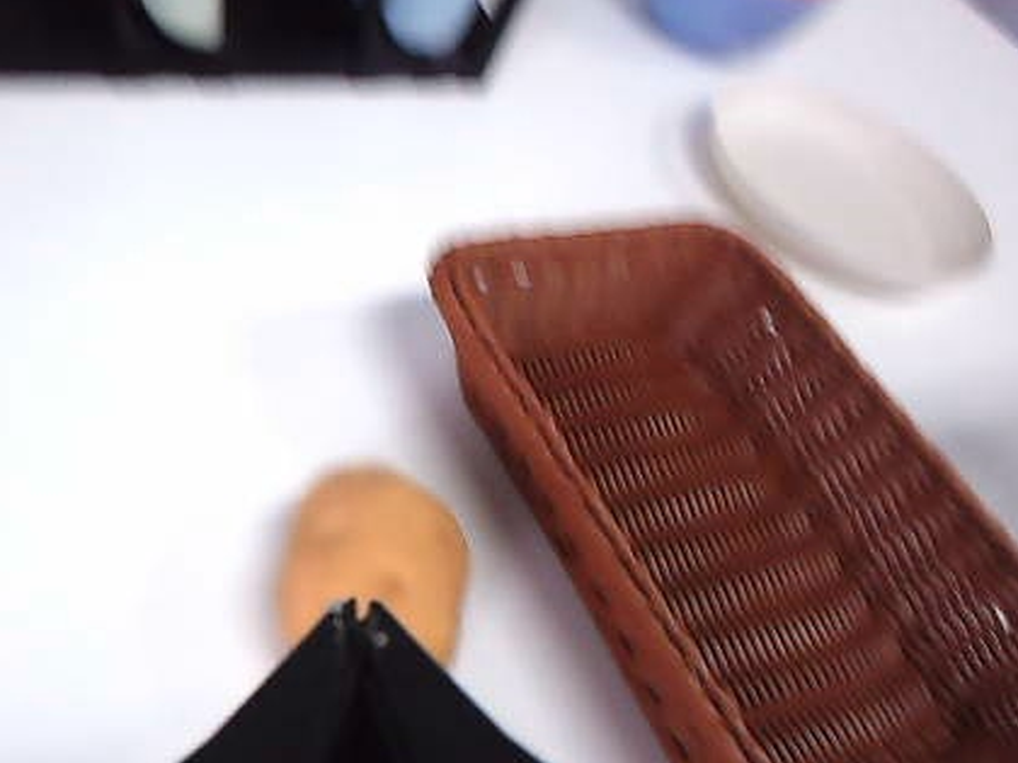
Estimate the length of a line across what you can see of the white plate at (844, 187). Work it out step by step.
Physical span ≈ 18.7 cm
Edges: (706, 120), (980, 265)
Apparent span = √((980 - 706)² + (265 - 120)²) = 310 px
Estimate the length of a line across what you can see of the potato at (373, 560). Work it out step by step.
Physical span ≈ 6.6 cm
Edges: (279, 552), (472, 570)
Apparent span = √((472 - 279)² + (570 - 552)²) = 194 px
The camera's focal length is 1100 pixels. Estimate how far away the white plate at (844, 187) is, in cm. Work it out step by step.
Distance from the camera = focal length × physical span / apparent span = 1100 × 18.7 / 310 = 66.4 cm
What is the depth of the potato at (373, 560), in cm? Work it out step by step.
Distance from the camera = focal length × physical span / apparent span = 1100 × 6.6 / 194 = 37.4 cm
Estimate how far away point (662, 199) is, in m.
0.66
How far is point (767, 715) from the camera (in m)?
0.42
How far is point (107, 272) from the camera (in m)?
0.49
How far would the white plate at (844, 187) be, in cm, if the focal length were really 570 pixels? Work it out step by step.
Distance from the camera = focal length × physical span / apparent span = 570 × 18.7 / 310 = 34.4 cm
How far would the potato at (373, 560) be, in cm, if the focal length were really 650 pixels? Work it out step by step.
Distance from the camera = focal length × physical span / apparent span = 650 × 6.6 / 194 = 22.1 cm
